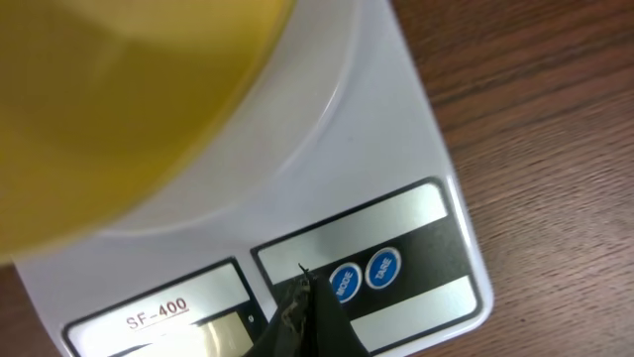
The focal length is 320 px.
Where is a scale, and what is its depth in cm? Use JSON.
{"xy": [355, 213], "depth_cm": 10.8}
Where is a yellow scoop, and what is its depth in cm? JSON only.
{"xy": [129, 72], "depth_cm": 8.7}
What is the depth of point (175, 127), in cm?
8.9
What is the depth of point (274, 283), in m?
0.11
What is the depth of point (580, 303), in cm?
13.2
